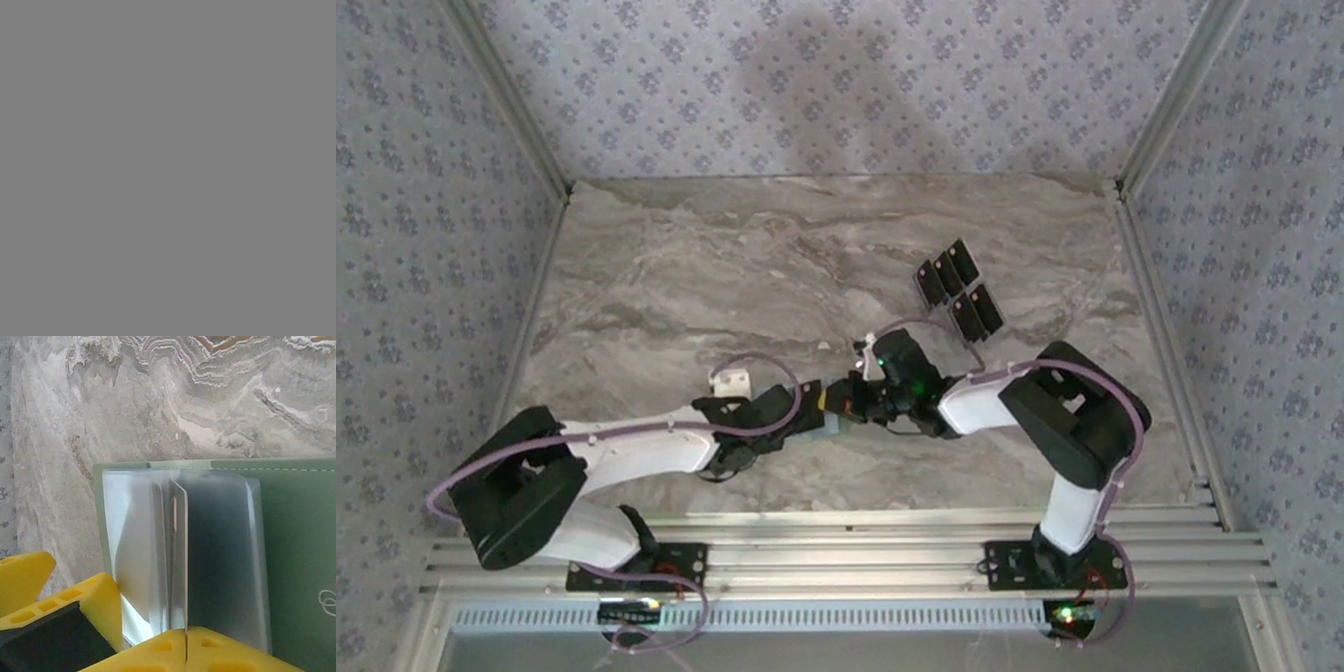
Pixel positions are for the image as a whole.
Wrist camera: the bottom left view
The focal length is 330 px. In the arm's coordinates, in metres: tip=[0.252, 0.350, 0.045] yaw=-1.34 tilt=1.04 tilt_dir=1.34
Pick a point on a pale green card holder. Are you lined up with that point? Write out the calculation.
Pale green card holder: at (314, 547)
Where the gripper would land, going straight down: (230, 631)
Error right in the picture ≈ 0.025 m
Error up in the picture ≈ 0.029 m
Picture right, in the arm's axes = (cos(yaw), sin(yaw)) = (cos(-1.34), sin(-1.34)) = (0.229, -0.973)
Picture up, in the arm's axes = (-sin(yaw), cos(yaw)) = (0.973, 0.229)
Move = error right × picture right + error up × picture up = 0.025 × (0.229, -0.973) + 0.029 × (0.973, 0.229) = (0.034, -0.018) m
New position = tip + move = (0.252, 0.350) + (0.034, -0.018) = (0.286, 0.332) m
Distance to move = √(0.034² + (-0.018)²) = 0.038 m
Lined up (within 0.02 m)? 0.038 ≥ 0.02, so no
